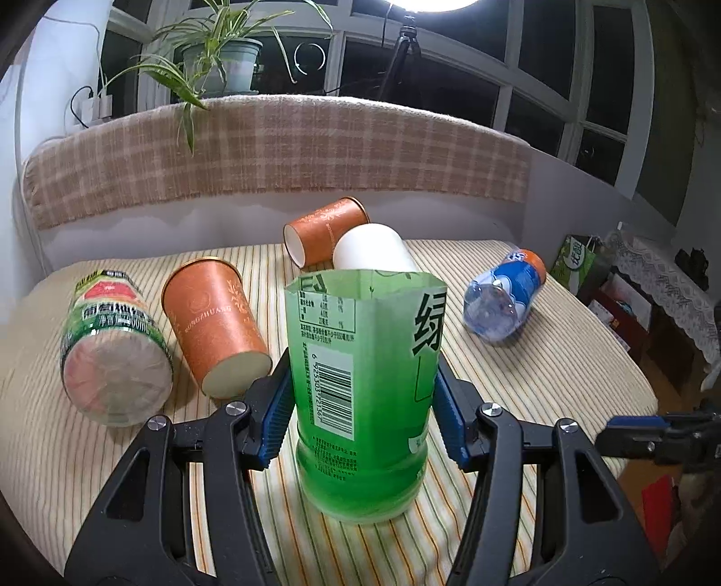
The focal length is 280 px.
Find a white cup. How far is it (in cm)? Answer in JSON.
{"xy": [376, 247], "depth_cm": 22.8}
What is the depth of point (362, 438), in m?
0.09
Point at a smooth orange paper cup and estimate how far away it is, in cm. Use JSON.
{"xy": [311, 236], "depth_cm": 28.2}
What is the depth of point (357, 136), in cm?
33.7
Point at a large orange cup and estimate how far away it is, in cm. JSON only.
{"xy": [206, 308], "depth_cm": 15.6}
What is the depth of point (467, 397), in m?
0.09
